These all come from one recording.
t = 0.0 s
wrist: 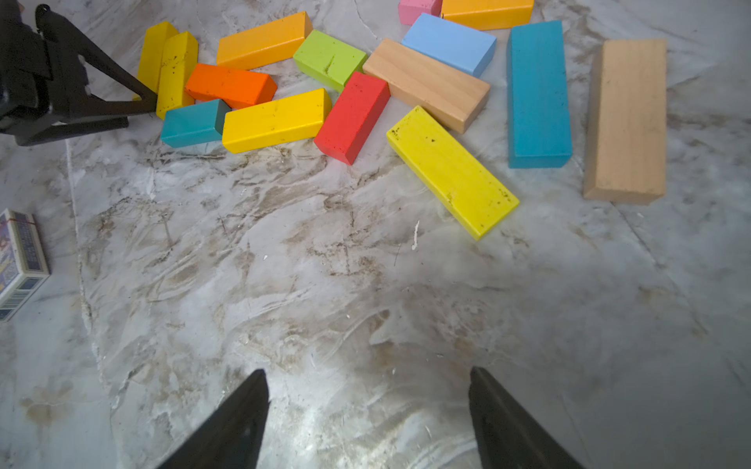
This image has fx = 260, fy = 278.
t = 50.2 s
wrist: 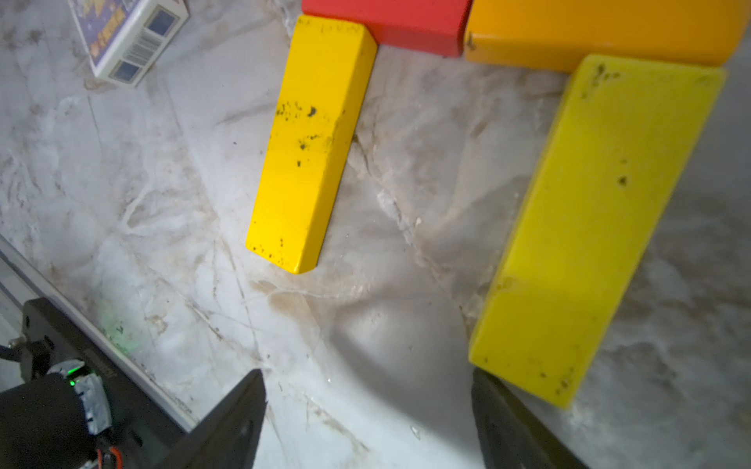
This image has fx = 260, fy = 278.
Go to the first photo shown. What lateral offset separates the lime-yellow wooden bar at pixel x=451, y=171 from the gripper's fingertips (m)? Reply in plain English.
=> I need to move sideways to line up with the lime-yellow wooden bar at pixel x=451, y=171, and the move is 0.048 metres to the right.
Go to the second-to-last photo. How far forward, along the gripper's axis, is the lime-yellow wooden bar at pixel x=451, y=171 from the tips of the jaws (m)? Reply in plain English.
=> For the fingertips to be even with the lime-yellow wooden bar at pixel x=451, y=171, the arm must advance 0.097 metres.
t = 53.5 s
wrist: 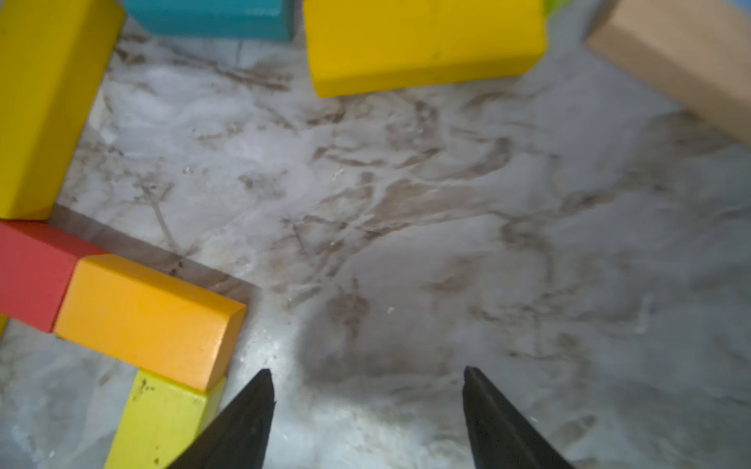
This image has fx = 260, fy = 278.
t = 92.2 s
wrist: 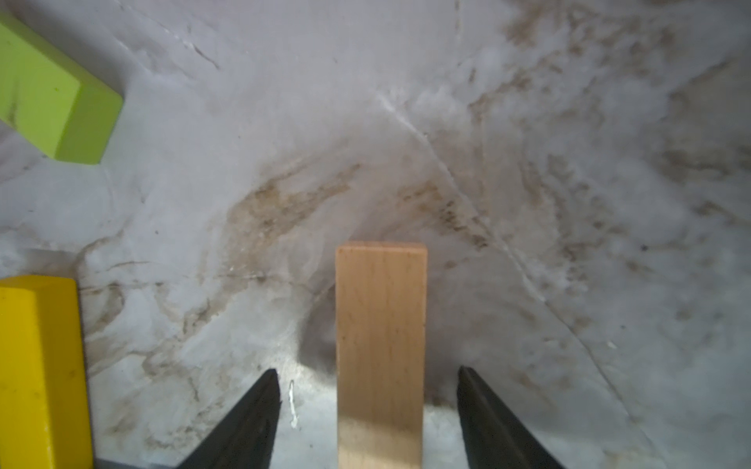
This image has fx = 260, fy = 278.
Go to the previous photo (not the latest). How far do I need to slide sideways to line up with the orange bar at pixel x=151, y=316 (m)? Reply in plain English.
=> The TCP must translate sideways to align with the orange bar at pixel x=151, y=316, by 0.082 metres to the left.
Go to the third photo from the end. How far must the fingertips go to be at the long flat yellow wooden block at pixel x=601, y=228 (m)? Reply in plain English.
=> Measured from the fingertips, the long flat yellow wooden block at pixel x=601, y=228 is 0.084 metres away.
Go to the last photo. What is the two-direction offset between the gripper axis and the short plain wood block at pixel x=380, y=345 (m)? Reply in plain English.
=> To line the gripper up with the short plain wood block at pixel x=380, y=345, it should move 0.003 metres to the right and 0.019 metres up.
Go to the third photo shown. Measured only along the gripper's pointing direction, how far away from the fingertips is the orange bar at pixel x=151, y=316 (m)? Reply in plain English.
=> The approach-axis offset between the TCP and the orange bar at pixel x=151, y=316 is 0.012 metres.
